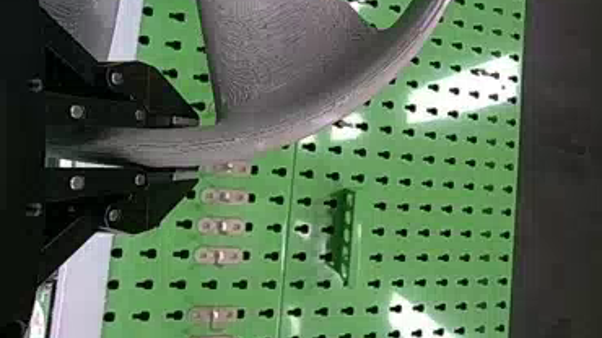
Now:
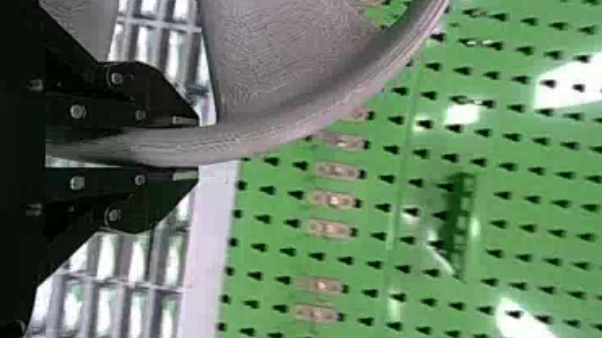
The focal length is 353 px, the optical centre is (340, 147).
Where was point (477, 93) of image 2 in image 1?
[354, 117]
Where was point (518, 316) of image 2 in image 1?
[399, 310]
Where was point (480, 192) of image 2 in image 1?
[360, 205]
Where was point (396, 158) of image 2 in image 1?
[284, 179]
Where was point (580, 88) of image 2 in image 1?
[433, 111]
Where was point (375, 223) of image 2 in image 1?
[266, 244]
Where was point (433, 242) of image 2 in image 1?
[323, 256]
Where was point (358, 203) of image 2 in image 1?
[249, 227]
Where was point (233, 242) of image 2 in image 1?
[113, 285]
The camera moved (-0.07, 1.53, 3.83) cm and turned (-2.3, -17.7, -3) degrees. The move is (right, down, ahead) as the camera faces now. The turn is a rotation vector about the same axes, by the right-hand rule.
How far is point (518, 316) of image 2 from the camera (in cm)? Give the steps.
In image 1: (399, 310)
Lens distortion: small
Corrected for the turn = (399, 310) rotated by (2.3, 17.7, 3) degrees = (509, 315)
Shift in x = 509 − 518 = -9 px, too small to triangulate
Depth ≈ 59.7 cm
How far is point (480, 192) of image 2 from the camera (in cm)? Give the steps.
In image 1: (360, 205)
Lens distortion: small
Corrected for the turn = (360, 205) rotated by (2.3, 17.7, 3) degrees = (472, 198)
Shift in x = 472 − 480 = -8 px, too small to triangulate
Depth ≈ 52.2 cm
